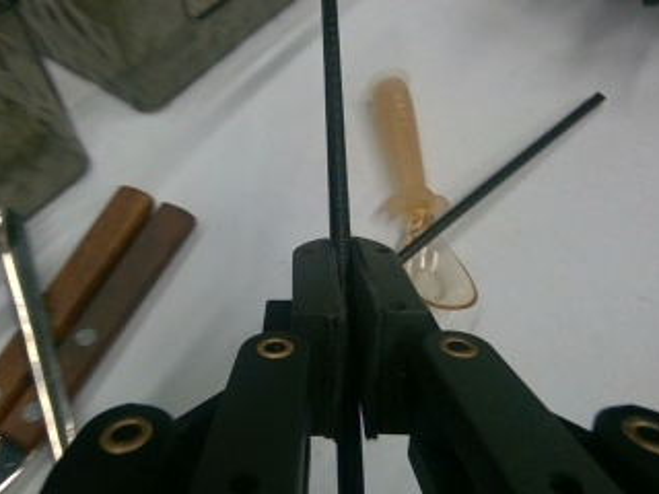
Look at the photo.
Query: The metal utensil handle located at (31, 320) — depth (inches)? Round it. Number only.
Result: 6
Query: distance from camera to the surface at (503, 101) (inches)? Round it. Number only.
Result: 10
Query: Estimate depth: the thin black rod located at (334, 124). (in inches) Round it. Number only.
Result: 5
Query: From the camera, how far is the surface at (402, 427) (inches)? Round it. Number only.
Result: 3
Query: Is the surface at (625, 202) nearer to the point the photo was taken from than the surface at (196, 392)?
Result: no
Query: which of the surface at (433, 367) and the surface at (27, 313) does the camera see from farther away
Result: surface at (27, 313)
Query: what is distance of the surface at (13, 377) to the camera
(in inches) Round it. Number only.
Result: 5
